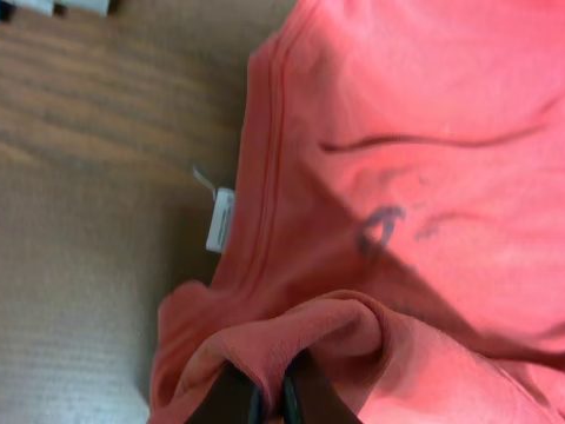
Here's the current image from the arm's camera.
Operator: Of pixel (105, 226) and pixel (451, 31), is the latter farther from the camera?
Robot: yes
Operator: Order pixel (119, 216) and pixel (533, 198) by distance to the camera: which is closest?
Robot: pixel (119, 216)
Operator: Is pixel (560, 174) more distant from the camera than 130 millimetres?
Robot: yes
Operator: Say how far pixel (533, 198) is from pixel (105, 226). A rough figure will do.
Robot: roughly 264 millimetres
